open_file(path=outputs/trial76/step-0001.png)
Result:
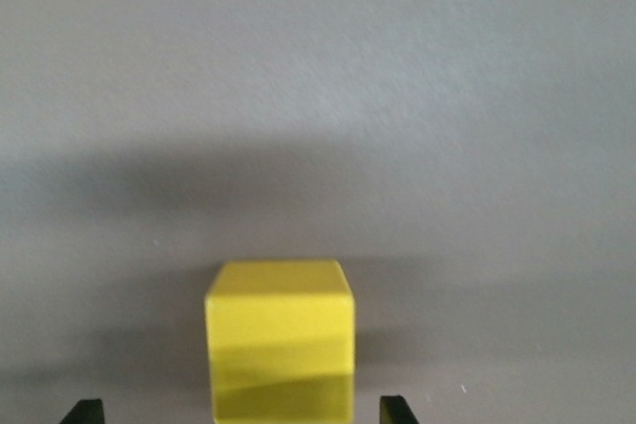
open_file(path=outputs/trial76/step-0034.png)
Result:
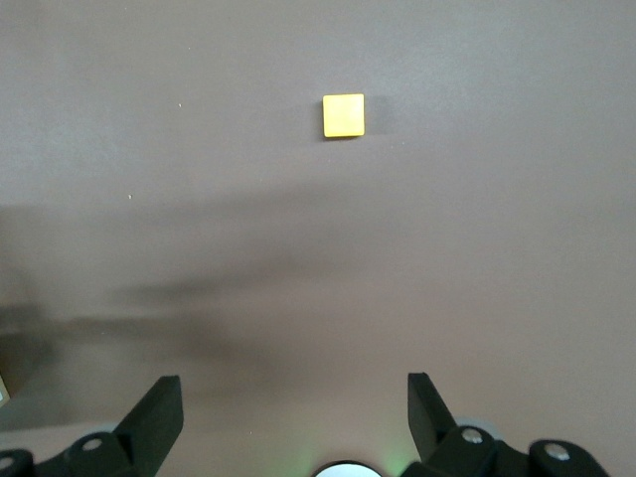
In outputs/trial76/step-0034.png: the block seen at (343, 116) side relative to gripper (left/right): Right.
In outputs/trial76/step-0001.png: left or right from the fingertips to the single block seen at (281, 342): Right.
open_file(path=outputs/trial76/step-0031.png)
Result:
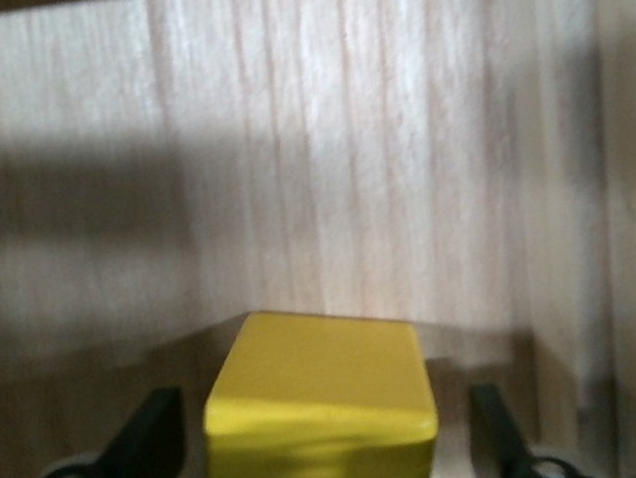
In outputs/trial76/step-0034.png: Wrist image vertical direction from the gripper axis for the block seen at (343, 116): Up.
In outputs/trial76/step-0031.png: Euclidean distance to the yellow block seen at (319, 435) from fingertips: 2 inches.
